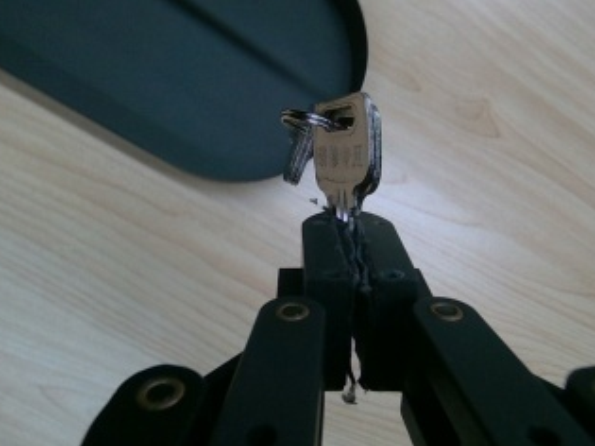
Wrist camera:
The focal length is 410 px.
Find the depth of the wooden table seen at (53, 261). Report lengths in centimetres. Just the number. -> 24.4
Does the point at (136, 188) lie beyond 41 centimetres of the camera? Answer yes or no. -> No.
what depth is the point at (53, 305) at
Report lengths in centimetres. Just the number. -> 24.5
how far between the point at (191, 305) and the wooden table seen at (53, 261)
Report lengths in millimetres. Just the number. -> 84
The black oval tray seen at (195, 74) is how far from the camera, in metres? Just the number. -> 0.252
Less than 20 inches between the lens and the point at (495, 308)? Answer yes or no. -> Yes.
